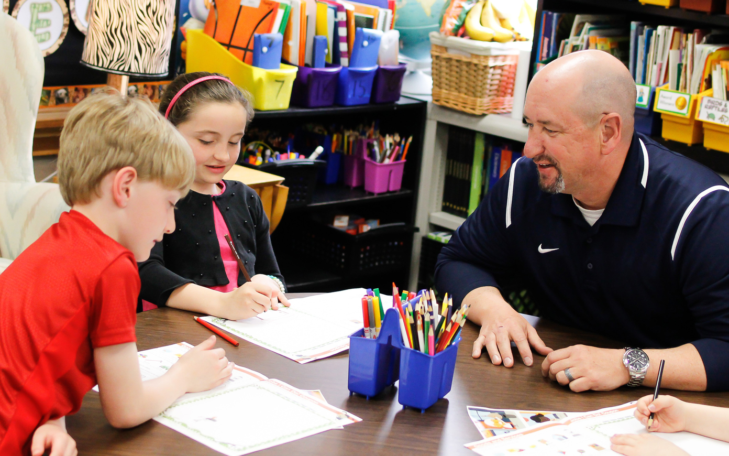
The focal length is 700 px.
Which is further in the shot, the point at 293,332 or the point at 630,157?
the point at 630,157

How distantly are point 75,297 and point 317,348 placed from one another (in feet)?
1.47

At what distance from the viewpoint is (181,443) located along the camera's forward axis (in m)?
0.85

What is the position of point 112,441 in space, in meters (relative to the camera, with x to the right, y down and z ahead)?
(-0.30, 0.26, 0.84)

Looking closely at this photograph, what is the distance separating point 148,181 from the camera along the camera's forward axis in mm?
868

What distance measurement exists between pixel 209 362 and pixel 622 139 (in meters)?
0.97

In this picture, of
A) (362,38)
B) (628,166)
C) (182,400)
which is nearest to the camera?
(182,400)

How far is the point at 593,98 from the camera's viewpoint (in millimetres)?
1419

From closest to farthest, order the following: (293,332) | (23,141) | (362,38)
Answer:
(293,332) < (23,141) < (362,38)

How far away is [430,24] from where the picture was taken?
332 cm

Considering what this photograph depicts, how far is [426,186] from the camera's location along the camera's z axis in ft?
10.4

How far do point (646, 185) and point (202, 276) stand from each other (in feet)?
3.08

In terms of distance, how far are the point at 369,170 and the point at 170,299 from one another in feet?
5.86

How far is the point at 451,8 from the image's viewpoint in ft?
9.22

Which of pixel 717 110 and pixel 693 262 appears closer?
pixel 693 262

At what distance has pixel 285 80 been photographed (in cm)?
256

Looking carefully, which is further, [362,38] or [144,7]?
[362,38]

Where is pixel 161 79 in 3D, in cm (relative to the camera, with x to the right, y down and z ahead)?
(-76, -56, 262)

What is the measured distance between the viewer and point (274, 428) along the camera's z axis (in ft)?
2.93

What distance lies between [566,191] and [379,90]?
61.3 inches

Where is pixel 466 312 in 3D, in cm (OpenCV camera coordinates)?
(15, 12, 101)

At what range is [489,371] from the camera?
115 cm

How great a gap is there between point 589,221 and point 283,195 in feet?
3.84
